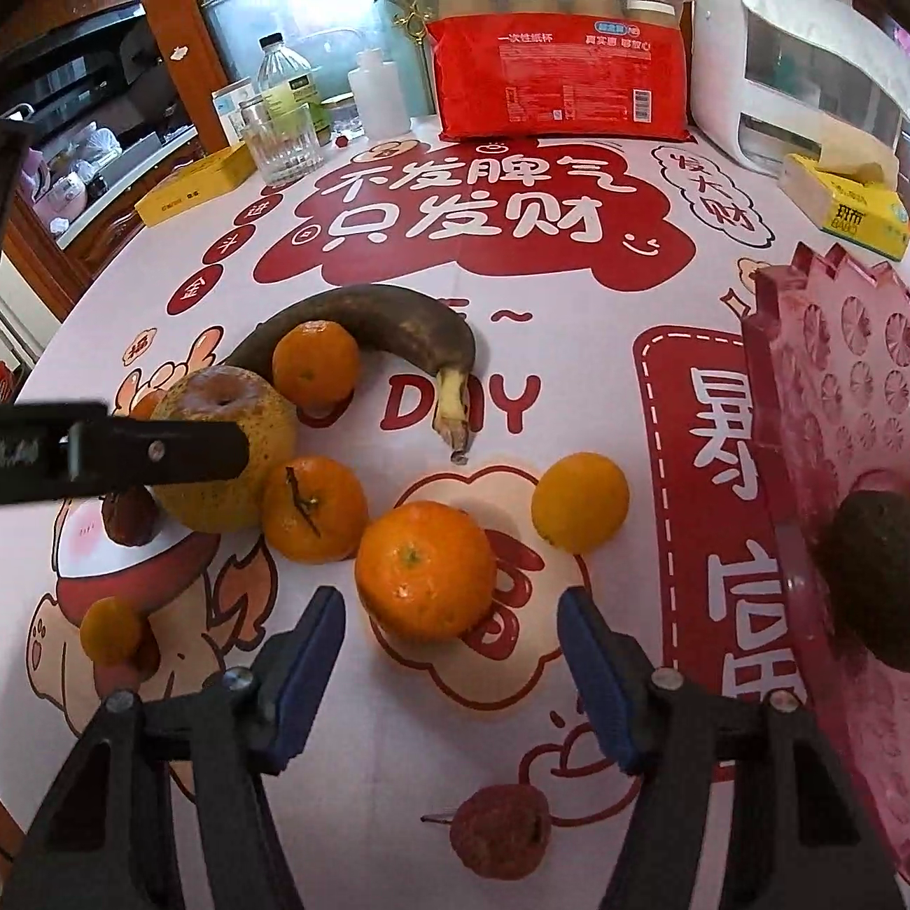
<question>Could you tell me the width of the large orange? Answer in a sentence.</question>
<answer>To grasp the large orange, the gripper must open about 4.4 cm.</answer>
<question>Report the depth value at the large orange. Answer in a sentence.</question>
<answer>From the viewpoint of this photo, the large orange is 12.1 cm away.</answer>
<question>What is the true 3D distance from the lychee at [498, 828] to the yellow box at [197, 181]? Tell me briefly.</question>
<answer>Straight-line distance, the lychee to the yellow box: 67.8 cm.</answer>
<question>Say which is nearer to the lens: the lychee or the yellow box. Answer in a sentence.</question>
<answer>The nearer to the camera, of the lychee and the yellow box, is the lychee.</answer>
